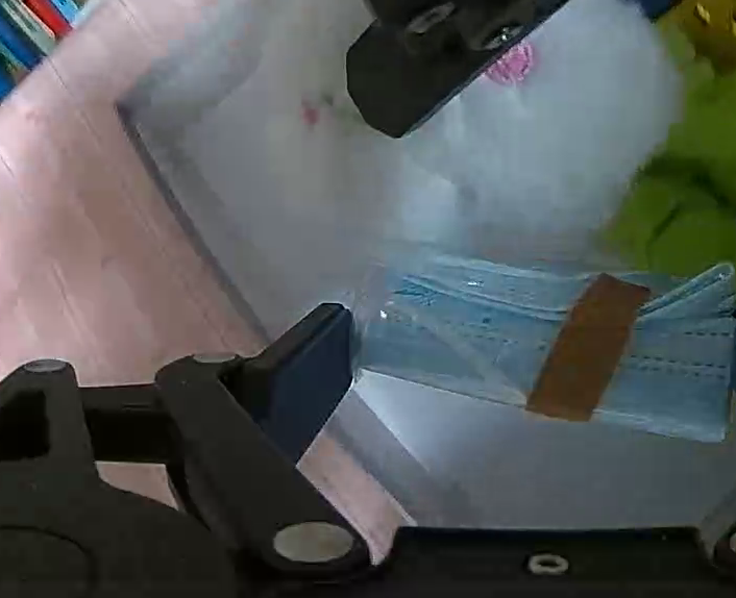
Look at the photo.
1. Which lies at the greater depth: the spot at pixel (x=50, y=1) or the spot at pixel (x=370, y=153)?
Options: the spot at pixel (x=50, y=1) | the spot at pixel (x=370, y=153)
the spot at pixel (x=50, y=1)
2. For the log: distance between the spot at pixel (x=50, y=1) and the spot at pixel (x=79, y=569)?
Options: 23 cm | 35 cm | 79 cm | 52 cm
35 cm
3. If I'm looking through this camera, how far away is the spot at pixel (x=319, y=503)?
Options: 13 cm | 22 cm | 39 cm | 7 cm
7 cm
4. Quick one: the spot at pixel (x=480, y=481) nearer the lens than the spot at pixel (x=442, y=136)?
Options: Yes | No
Yes
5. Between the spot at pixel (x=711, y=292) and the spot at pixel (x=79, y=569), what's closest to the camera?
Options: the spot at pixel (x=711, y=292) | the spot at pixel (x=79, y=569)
the spot at pixel (x=79, y=569)
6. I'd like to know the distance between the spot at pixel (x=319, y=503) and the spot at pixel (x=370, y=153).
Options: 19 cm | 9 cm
19 cm
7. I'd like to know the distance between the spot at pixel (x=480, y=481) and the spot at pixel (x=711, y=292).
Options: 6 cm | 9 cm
9 cm
